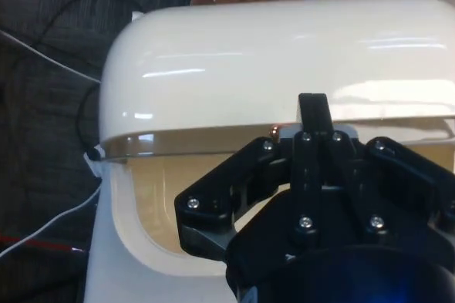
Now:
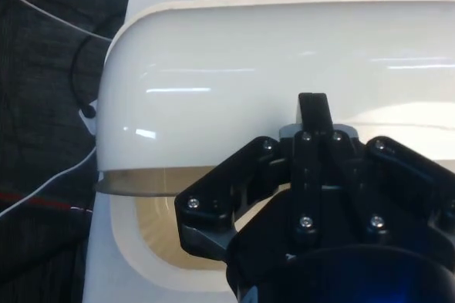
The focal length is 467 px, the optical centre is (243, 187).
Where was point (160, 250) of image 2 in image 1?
[158, 239]
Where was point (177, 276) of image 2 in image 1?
[174, 261]
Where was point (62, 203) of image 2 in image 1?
[65, 244]
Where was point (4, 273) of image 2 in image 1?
[6, 299]
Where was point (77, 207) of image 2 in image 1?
[78, 249]
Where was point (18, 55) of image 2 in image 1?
[27, 103]
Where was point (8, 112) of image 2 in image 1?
[15, 158]
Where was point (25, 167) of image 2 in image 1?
[30, 210]
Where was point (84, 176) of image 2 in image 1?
[87, 217]
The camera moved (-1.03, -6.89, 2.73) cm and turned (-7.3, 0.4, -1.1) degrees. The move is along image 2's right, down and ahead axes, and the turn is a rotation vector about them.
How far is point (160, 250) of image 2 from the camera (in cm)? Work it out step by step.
Same point in image 1: (158, 239)
Lens distortion: small
Corrected for the turn = (158, 239) rotated by (7.3, -0.4, 1.1) degrees = (155, 178)
Disparity in y = 178 − 250 = -72 px
Pixels from centre = 178 − 187 = -9 px
Depth = (focal length × move down − pixels from centre × move ahead) / disparity = (467 × (-6.89) − (-9) × 2.73) / (-72) = (-3217.63 − (-24.57)) / (-72) = -3193.06 / (-72) = 44.3 cm
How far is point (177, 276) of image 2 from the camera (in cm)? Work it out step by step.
Same point in image 1: (174, 261)
Lens distortion: small
Corrected for the turn = (174, 261) rotated by (7.3, -0.4, 1.1) degrees = (171, 200)
Disparity in y = 200 − 276 = -76 px
Pixels from centre = 200 − 187 = 13 px
Depth = (focal length × move down − pixels from centre × move ahead) / disparity = (467 × (-6.89) − 13 × 2.73) / (-76) = (-3217.63 − 35.49) / (-76) = -3253.12 / (-76) = 42.8 cm
